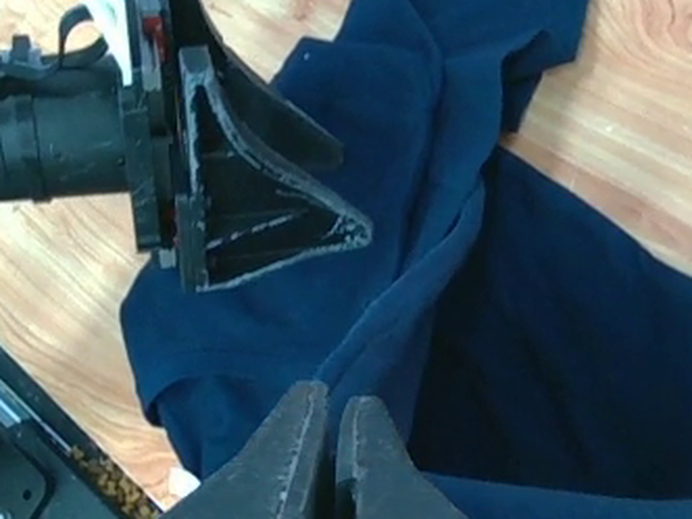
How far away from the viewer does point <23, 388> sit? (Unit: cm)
55.3 cm

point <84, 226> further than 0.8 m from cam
No

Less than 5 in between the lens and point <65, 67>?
No

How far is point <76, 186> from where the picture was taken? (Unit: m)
0.357 m

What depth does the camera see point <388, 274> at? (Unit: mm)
443 mm

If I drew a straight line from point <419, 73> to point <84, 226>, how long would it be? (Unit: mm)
237 mm

